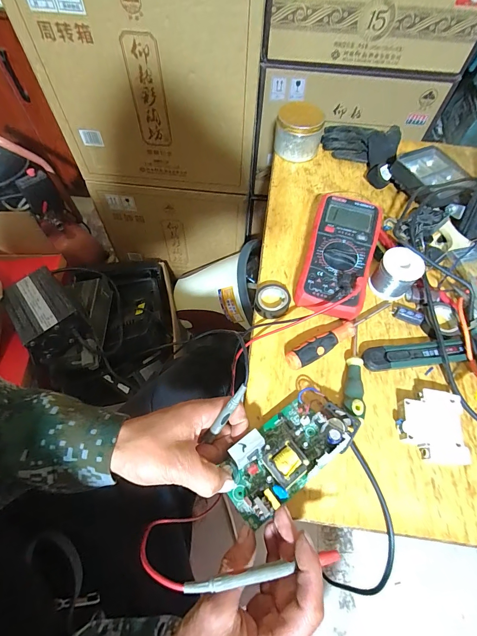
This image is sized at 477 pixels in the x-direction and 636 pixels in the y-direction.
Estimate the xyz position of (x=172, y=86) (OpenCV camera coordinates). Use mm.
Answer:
(-112, -394, 535)

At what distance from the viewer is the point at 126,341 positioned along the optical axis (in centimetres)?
73.2

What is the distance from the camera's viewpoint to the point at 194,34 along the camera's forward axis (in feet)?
1.53

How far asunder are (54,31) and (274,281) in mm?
500

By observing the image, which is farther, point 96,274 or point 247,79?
point 96,274

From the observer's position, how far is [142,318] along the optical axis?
76.0 centimetres

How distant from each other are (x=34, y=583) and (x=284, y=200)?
0.58 meters

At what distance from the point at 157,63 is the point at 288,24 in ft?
0.80

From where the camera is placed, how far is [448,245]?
18.70 inches

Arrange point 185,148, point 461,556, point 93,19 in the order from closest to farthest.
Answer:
point 93,19
point 185,148
point 461,556

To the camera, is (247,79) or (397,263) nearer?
(397,263)

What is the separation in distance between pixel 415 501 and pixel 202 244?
74.2 cm

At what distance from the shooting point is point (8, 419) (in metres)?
0.27

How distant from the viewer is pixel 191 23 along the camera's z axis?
45.5cm

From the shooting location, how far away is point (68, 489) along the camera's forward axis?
0.986 feet

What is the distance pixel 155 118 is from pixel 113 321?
0.45 m

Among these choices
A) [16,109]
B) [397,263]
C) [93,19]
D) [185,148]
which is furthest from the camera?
[16,109]

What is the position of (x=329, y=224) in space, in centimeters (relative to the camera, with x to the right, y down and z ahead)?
(12.9, -13.1, 44.4)

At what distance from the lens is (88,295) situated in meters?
0.74

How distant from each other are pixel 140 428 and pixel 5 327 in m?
0.52

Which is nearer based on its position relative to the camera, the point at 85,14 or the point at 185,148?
the point at 85,14

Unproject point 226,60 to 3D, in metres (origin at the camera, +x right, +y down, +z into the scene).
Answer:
(-0.019, -0.409, 0.499)

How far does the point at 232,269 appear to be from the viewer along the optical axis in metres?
0.81
